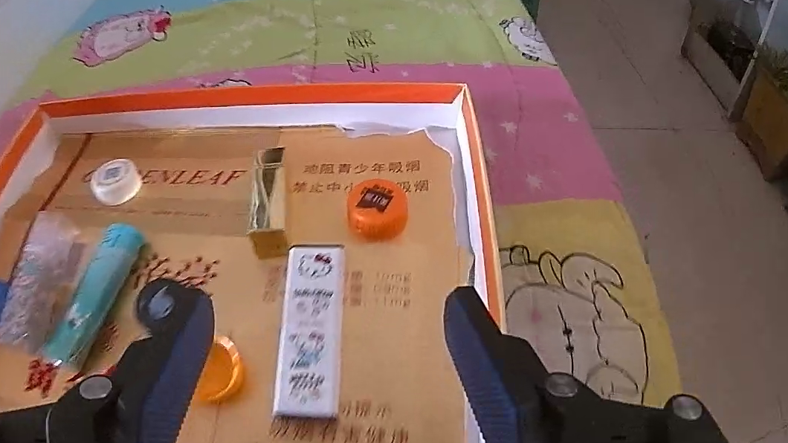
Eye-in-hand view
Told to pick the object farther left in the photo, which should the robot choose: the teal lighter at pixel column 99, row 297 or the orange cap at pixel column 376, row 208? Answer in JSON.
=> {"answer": "the teal lighter"}
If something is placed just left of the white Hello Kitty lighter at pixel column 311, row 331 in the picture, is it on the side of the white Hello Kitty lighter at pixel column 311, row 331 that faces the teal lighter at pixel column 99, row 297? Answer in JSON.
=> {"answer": "yes"}
